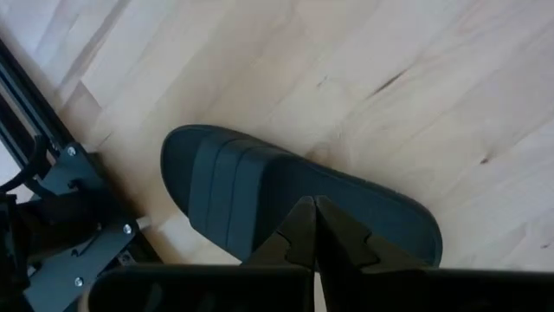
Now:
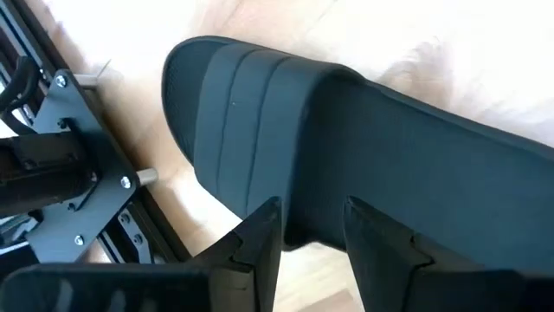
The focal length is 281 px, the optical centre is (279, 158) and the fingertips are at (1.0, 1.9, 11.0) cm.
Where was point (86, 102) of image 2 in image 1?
[93, 167]
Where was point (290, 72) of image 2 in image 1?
[252, 156]
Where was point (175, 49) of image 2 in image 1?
[171, 134]
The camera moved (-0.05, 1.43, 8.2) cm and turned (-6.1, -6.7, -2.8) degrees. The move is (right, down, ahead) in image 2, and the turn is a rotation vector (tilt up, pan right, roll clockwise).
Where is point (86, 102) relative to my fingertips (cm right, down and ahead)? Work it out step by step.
Same point in image 1: (93, 167)
Lens distortion: small
Corrected for the turn = (93, 167) rotated by (6.1, 6.7, 2.8) degrees = (137, 130)
Parallax in x = 137 - 86 = 51 px
Pixels from centre = 137 - 279 = -142 px
Depth = (focal length × move right - pixels from centre × move ahead) / parallax = (281 × (-0.05) - (-142) × 8.2) / 51 = (-14.05 - (-1164.4)) / 51 = 1150.35 / 51 = 22.6 cm
Right of the camera = (x - centre x) × depth / focal length = (86 - 279) × 22.6 / 281 = -15.5 cm
Down from the camera = (y - centre y) × depth / focal length = (102 - 158) × 22.6 / 281 = -4.5 cm
From the fingertips = (right, down, depth) - fingertips = (-15.5, -4.5, 22.6) - (1.0, 1.9, 11.0) = (-16.5, -6.4, 11.6) cm
Between the fingers? no
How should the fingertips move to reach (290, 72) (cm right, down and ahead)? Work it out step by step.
Same point in image 1: (252, 156)
Lens distortion: small
Corrected for the turn = (252, 156) rotated by (6.1, 6.7, 2.8) degrees = (286, 125)
Parallax in y = 125 - 72 = 53 px
Pixels from centre = 125 - 158 = -33 px
Depth = (focal length × move down - pixels from centre × move ahead) / parallax = (281 × 1.43 - (-33) × 8.2) / 53 = (401.83 - (-270.6)) / 53 = 672.43 / 53 = 12.7 cm
Right of the camera = (x - centre x) × depth / focal length = (290 - 279) × 12.7 / 281 = 0.5 cm
Down from the camera = (y - centre y) × depth / focal length = (72 - 158) × 12.7 / 281 = -3.9 cm
From the fingertips = (right, down, depth) - fingertips = (0.5, -3.9, 12.7) - (1.0, 1.9, 11.0) = (-0.5, -5.8, 1.7) cm
Between the fingers? no
